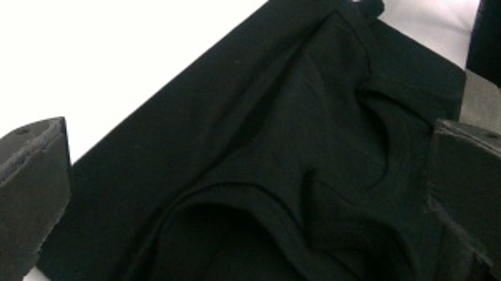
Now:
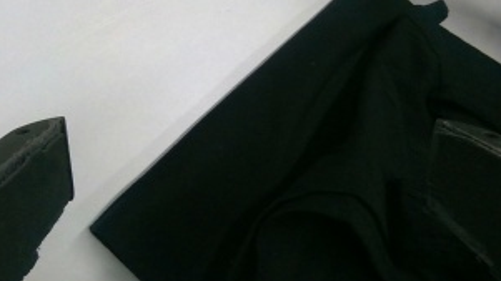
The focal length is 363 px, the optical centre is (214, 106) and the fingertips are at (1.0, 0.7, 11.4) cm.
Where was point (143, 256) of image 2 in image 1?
[54, 255]
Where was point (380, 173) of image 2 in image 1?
[294, 163]
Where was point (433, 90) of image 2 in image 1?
[361, 81]
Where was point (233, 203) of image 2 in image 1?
[147, 199]
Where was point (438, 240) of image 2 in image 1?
[347, 223]
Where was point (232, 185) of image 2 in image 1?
[147, 182]
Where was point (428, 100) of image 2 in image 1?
[356, 91]
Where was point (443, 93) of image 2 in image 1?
[370, 84]
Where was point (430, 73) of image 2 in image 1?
[358, 65]
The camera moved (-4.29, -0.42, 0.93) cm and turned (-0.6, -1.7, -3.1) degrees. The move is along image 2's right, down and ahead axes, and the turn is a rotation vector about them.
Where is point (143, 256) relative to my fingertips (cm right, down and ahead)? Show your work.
In image 1: (54, 255)
Lens distortion: small
Corrected for the turn = (54, 255) rotated by (0.6, 1.7, 3.1) degrees = (60, 240)
Shift in x = 60 − 143 = -83 px
Pixels from centre = 60 − 214 = -154 px
Depth = (focal length × move right − pixels from centre × move ahead) ÷ shift = (363 × (-4.29) − (-154) × 0.93) ÷ (-83) = (-1557.27 − (-143.22)) ÷ (-83) = -1414.05 ÷ (-83) = 17.0 cm
Right of the camera = (x − centre x) × depth ÷ focal length = (143 − 214) × 17.0 ÷ 363 = -3.3 cm
Down from the camera = (y − centre y) × depth ÷ focal length = (256 − 106) × 17.0 ÷ 363 = 7.0 cm
Offset = (right, down, depth) − fingertips = (-3.3, 7.0, 17.0) − (1.0, 0.7, 11.4) = (-4.3, 6.3, 5.6) cm
Between the fingers? no
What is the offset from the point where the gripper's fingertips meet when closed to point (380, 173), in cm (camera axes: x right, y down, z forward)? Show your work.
In image 1: (294, 163)
Lens distortion: small
Corrected for the turn = (294, 163) rotated by (0.6, 1.7, 3.1) degrees = (302, 164)
Shift in x = 302 − 380 = -78 px
Pixels from centre = 302 − 214 = 88 px
Depth = (focal length × move right − pixels from centre × move ahead) ÷ shift = (363 × (-4.29) − 88 × 0.93) ÷ (-78) = (-1557.27 − 81.84) ÷ (-78) = -1639.11 ÷ (-78) = 21.0 cm
Right of the camera = (x − centre x) × depth ÷ focal length = (380 − 214) × 21.0 ÷ 363 = 9.6 cm
Down from the camera = (y − centre y) × depth ÷ focal length = (173 − 106) × 21.0 ÷ 363 = 3.9 cm
Offset = (right, down, depth) − fingertips = (9.6, 3.9, 21.0) − (1.0, 0.7, 11.4) = (8.6, 3.2, 9.6) cm
Between the fingers? no
